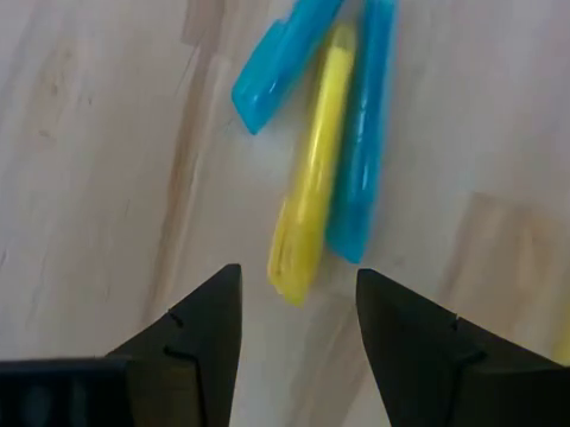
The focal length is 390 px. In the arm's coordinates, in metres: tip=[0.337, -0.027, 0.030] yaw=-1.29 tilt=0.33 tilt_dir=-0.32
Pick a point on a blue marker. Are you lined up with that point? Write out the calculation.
Blue marker: at (354, 197)
Spot straight below the gripper: (289, 270)
Offset right in the picture ≈ 0.021 m
Offset up in the picture ≈ 0.024 m
Picture right, in the arm's axes = (cos(yaw), sin(yaw)) = (cos(-1.29), sin(-1.29)) = (0.277, -0.961)
Picture up, in the arm's axes = (-sin(yaw), cos(yaw)) = (0.961, 0.277)
Move = offset right × picture right + offset up × picture up = 0.021 × (0.277, -0.961) + 0.024 × (0.961, 0.277) = (0.029, -0.014) m
Target = tip + move = (0.337, -0.027) + (0.029, -0.014) = (0.366, -0.041) m
Distance to move = √(0.029² + (-0.014)²) = 0.032 m
Lined up (within 0.02 m)? 0.032 ≥ 0.02, so no
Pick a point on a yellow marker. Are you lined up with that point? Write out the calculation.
Yellow marker: at (302, 224)
Spot straight below the gripper: (289, 270)
Offset right in the picture ≈ 0.003 m
Offset up in the picture ≈ 0.016 m
Picture right, in the arm's axes = (cos(yaw), sin(yaw)) = (cos(-1.29), sin(-1.29)) = (0.277, -0.961)
Picture up, in the arm's axes = (-sin(yaw), cos(yaw)) = (0.961, 0.277)
Move = offset right × picture right + offset up × picture up = 0.003 × (0.277, -0.961) + 0.016 × (0.961, 0.277) = (0.016, 0.002) m
Target = tip + move = (0.337, -0.027) + (0.016, 0.002) = (0.353, -0.025) m
Distance to move = √(0.016² + 0.002²) = 0.016 m
Lined up (within 0.02 m)? 0.016 < 0.02, so yes
